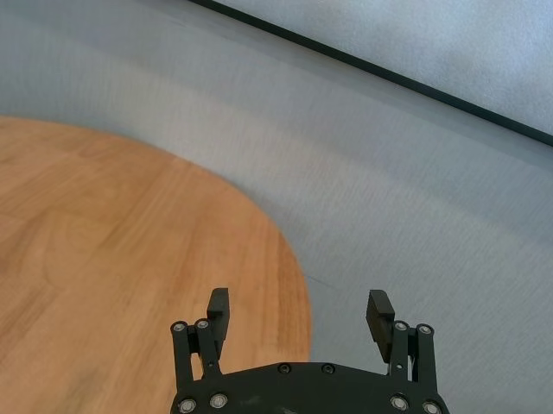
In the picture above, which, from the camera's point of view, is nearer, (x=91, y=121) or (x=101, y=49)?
(x=101, y=49)

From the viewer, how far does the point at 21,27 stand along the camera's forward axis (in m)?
0.577

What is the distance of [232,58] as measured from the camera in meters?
0.509

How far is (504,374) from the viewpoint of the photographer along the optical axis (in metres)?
0.598

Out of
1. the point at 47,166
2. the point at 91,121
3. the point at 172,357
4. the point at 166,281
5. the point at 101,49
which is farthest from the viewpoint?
the point at 91,121

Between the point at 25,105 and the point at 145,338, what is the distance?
599mm

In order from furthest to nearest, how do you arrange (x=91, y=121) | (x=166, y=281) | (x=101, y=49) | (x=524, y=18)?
(x=91, y=121), (x=101, y=49), (x=524, y=18), (x=166, y=281)

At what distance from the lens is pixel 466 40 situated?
40.7 cm

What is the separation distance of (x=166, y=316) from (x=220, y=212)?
0.206 meters

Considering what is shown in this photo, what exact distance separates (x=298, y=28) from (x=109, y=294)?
1.297ft

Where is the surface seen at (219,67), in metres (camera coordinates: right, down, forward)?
(-0.087, -0.217, 0.520)

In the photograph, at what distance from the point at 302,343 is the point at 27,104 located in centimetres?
67.2

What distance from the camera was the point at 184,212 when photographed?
459mm

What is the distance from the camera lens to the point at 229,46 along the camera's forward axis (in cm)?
50.3

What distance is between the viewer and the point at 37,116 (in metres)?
0.643

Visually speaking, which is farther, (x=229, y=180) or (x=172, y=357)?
(x=229, y=180)

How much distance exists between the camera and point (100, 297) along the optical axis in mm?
300

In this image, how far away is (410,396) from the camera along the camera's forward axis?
0.101 m

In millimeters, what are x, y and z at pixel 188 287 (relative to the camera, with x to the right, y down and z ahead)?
(-89, 80, 346)

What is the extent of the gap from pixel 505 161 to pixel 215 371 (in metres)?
0.497

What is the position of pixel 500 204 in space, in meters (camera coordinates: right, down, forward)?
(0.324, -0.006, 0.488)

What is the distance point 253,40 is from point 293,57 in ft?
0.208

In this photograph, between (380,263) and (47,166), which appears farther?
(380,263)
